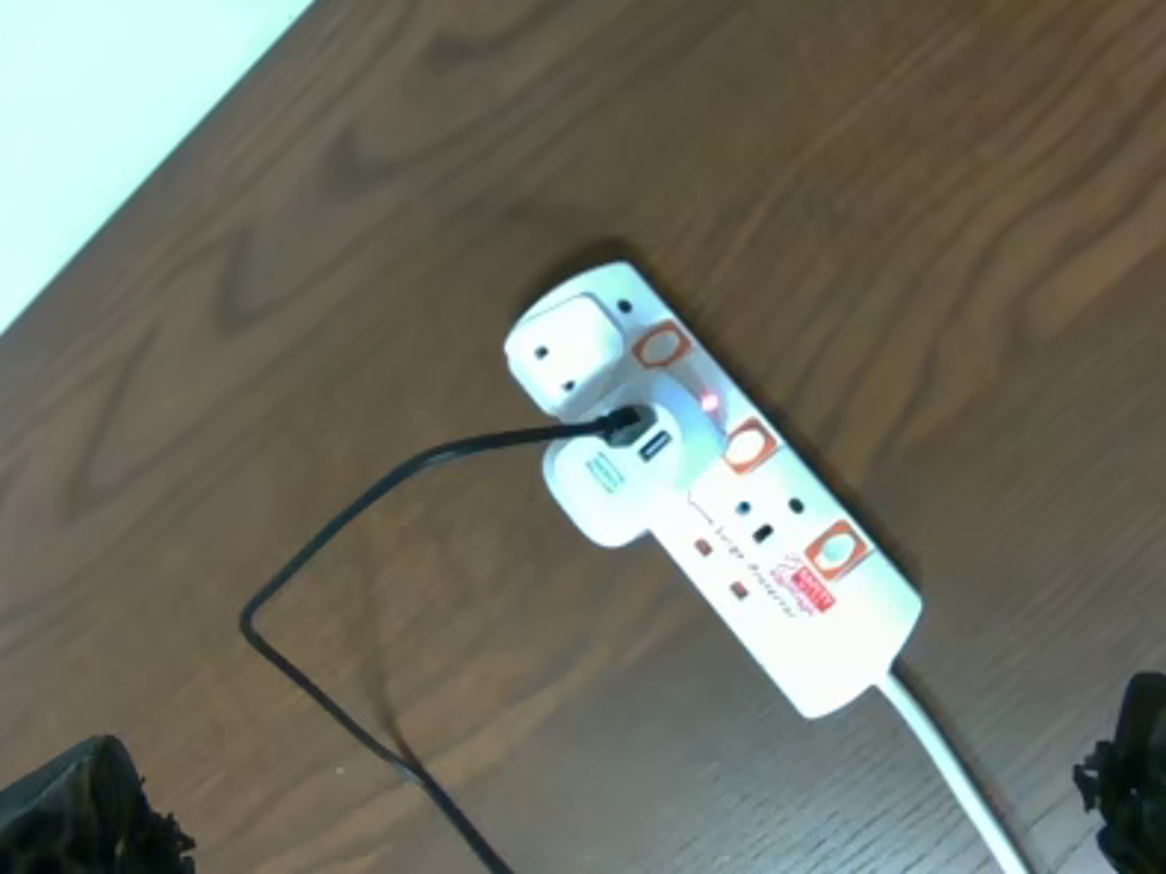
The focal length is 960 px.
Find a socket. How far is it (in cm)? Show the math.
Position in the image: (795, 577)
Edge pixels: (531, 311), (865, 690)
Size in pixels = √((865 − 531)² + (690 − 311)²) = 505 px
Physical size ≈ 20.5 cm
Distance from the camera = focal length × physical size / size in pixels = 960 × 20.5 / 505 = 39.0 cm
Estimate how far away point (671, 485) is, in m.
0.367
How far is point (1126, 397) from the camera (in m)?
0.372
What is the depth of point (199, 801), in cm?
48.6
